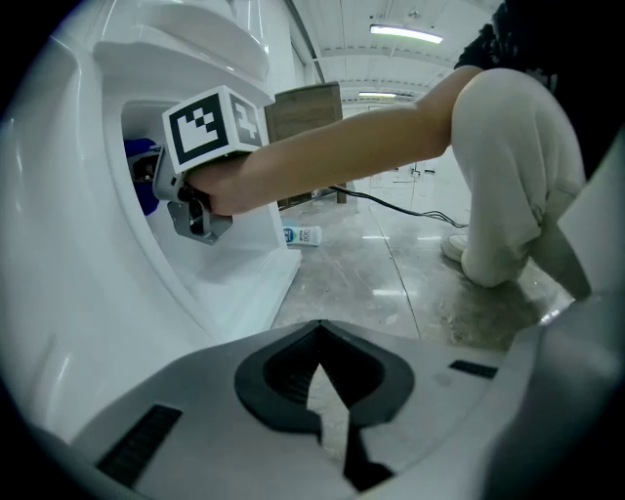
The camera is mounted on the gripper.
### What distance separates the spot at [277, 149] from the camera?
The camera is 0.12 m from the spot at [277, 149].

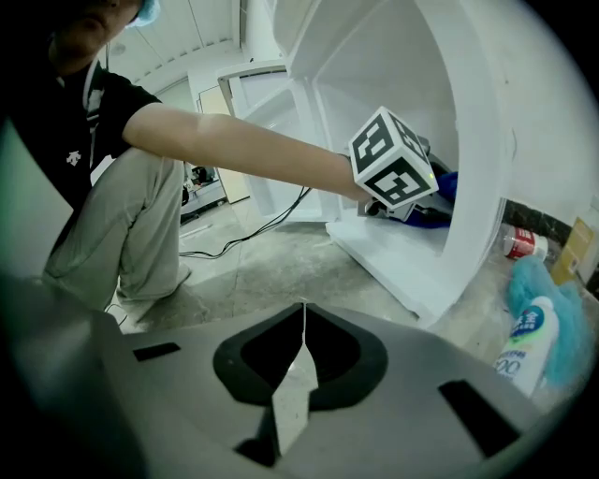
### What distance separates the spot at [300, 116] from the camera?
The camera is 0.25 m from the spot at [300, 116].

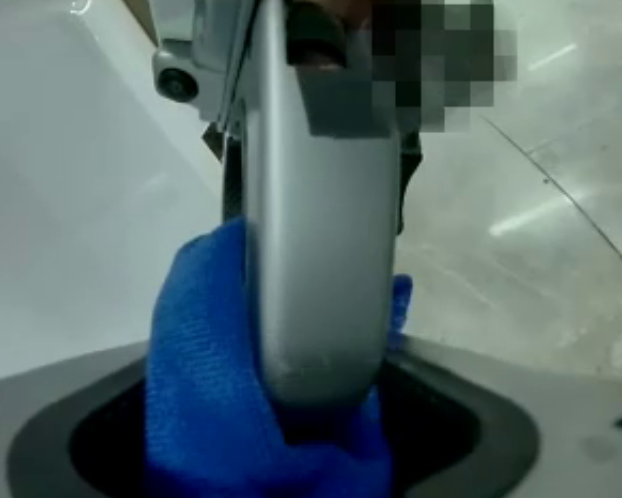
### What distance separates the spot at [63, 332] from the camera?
The camera is 0.25 m from the spot at [63, 332].

